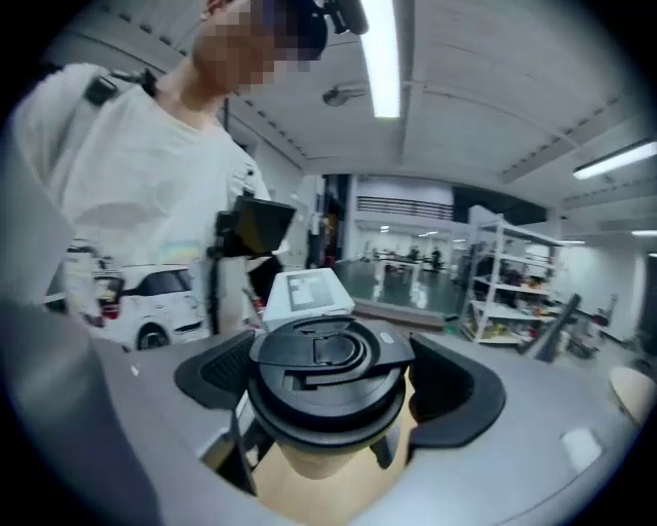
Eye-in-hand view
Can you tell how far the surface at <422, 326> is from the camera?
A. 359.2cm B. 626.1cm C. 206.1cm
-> C
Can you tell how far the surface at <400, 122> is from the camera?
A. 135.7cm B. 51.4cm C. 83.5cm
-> A
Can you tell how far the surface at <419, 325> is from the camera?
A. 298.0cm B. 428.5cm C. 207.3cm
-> C
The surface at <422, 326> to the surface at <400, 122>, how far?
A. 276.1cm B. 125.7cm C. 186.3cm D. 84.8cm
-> A
